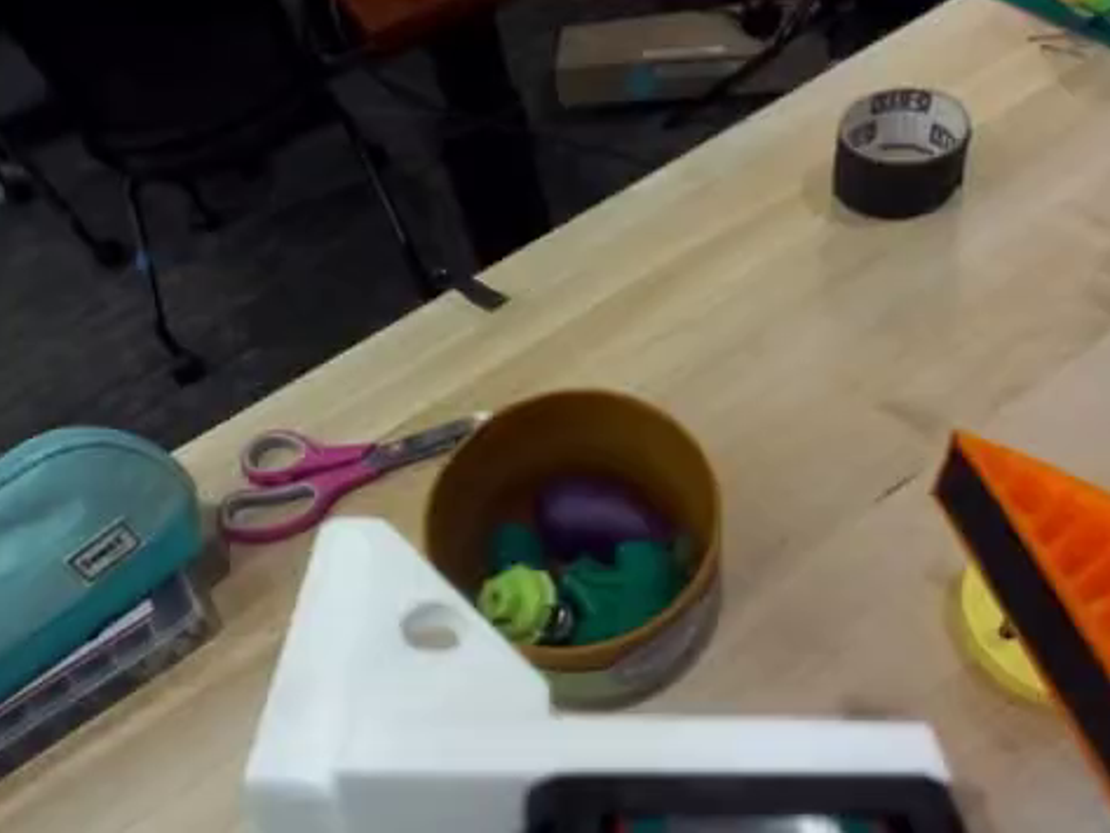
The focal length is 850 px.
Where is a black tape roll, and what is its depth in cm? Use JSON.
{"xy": [907, 127], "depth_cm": 59.9}
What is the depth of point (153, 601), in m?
0.493
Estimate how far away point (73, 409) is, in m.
2.149
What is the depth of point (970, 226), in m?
0.586
